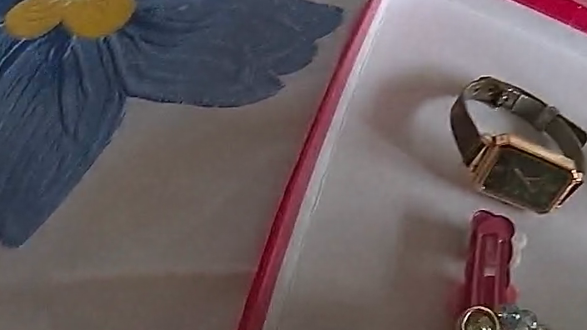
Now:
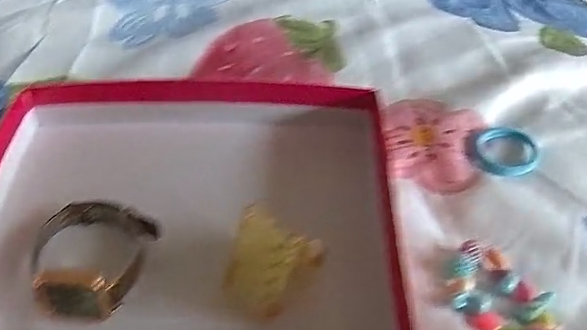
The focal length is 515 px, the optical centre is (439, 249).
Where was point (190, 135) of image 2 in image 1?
[576, 62]
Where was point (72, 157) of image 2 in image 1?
[455, 31]
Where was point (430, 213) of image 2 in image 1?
out of view
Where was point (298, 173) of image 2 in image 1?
out of view
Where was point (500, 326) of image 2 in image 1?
out of view
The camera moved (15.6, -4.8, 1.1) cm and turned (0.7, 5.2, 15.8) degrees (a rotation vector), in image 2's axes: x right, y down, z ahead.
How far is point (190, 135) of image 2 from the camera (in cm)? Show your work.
In image 1: (576, 62)
Lens distortion: too large to triangulate
Depth by eye: about 25.2 cm
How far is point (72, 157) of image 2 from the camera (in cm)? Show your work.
In image 1: (455, 31)
Lens distortion: too large to triangulate
Depth by eye: about 22.2 cm
